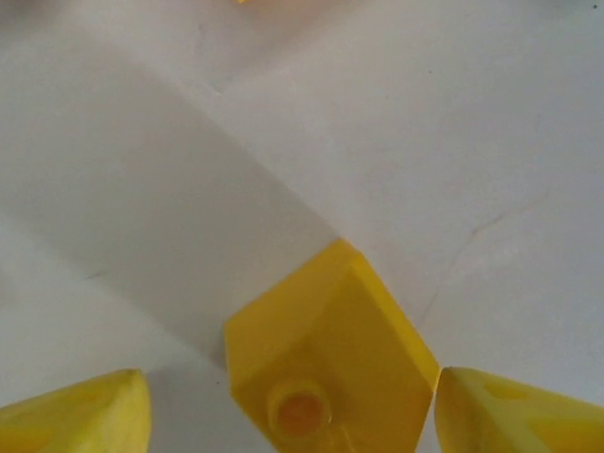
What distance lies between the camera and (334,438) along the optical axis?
78 mm

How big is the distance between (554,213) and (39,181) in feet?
0.360

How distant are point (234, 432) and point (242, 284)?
0.111 feet

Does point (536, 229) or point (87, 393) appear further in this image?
point (536, 229)

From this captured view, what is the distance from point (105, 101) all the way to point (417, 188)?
6.6 centimetres

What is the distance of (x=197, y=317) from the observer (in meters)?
0.102

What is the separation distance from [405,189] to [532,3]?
0.155 feet

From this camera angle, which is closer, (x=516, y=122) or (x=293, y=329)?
(x=293, y=329)

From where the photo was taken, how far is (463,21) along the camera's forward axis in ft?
0.330

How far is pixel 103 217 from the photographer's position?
0.310 feet

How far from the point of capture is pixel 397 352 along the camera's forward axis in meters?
0.087

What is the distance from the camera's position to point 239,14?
0.092m

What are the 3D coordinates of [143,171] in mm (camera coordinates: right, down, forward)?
(-31, -11, 94)

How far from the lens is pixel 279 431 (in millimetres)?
73

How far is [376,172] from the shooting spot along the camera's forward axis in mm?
103

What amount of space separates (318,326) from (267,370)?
10 millimetres

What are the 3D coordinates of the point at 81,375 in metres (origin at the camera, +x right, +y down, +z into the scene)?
(-0.045, 0.031, 0.099)

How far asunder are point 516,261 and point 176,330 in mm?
77

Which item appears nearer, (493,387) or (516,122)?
(493,387)

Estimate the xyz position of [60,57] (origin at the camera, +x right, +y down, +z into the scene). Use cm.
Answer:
(-4.5, -3.1, 8.8)

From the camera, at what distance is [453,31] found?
3.96 inches
